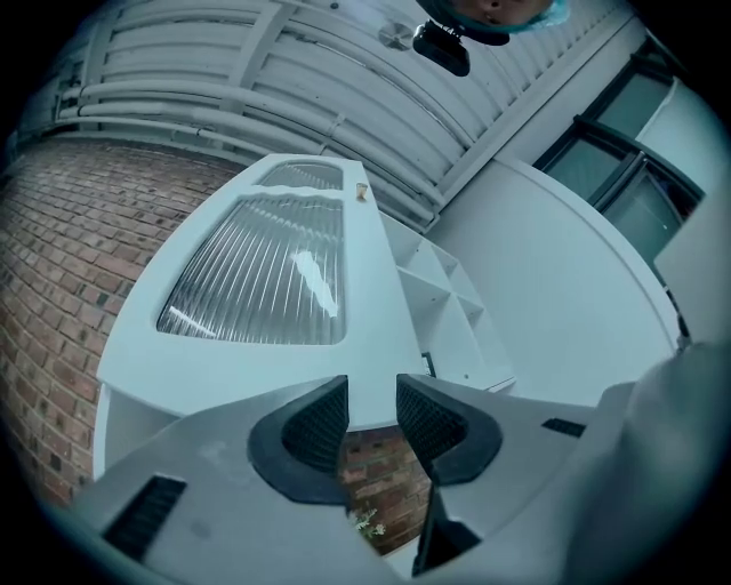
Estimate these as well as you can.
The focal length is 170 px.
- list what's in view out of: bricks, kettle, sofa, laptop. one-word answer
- Bricks
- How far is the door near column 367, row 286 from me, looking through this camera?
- Close to 15 cm.
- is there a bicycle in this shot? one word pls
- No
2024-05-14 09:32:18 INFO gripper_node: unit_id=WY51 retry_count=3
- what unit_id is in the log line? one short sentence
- The unit_id is WY51.
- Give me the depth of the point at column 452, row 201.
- Close to 140 cm.
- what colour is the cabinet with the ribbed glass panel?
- White
